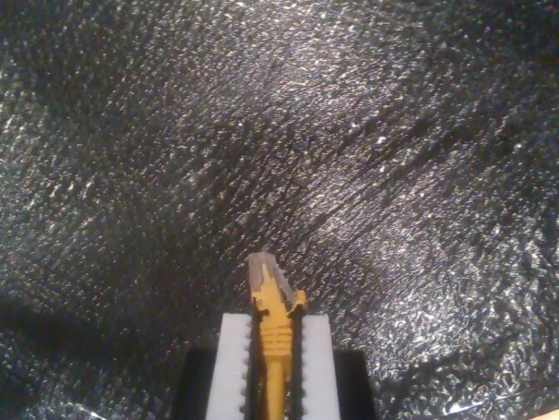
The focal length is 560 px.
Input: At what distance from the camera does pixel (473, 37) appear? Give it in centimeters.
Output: 31.7
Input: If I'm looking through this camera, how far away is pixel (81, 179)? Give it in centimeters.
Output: 33.5
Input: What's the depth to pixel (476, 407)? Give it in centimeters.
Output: 31.4
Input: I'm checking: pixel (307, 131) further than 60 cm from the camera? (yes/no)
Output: no
